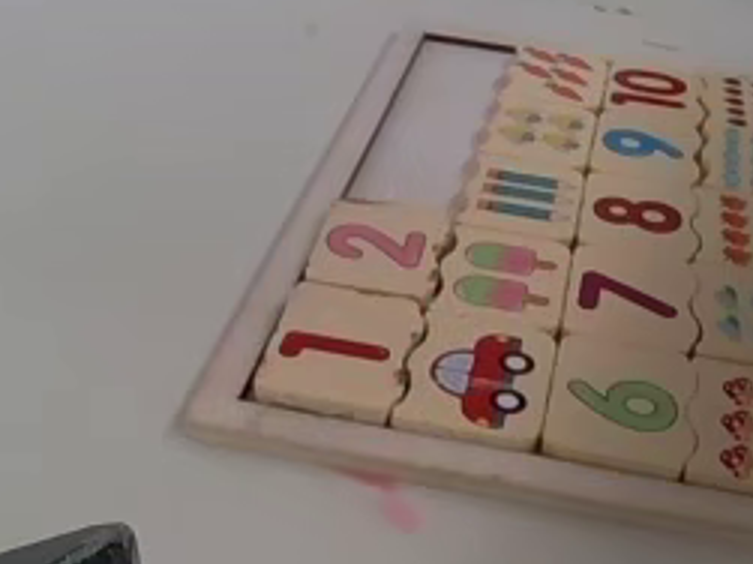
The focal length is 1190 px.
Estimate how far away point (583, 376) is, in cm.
24.0
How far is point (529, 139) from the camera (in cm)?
31.6
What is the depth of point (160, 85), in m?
0.332
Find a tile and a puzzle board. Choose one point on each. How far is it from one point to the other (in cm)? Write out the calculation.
Tile: pixel (337, 355), depth ≈ 23.8 cm
Puzzle board: pixel (568, 289), depth ≈ 26.3 cm
Difference across the image ≈ 5.2 cm
Depth difference = 26.3 - 23.8 = 2.5 cm
Distance = sqrt(difference across the image^2 + depth difference^2) = sqrt(5.2^2 + 2.5^2) = 5.8 cm
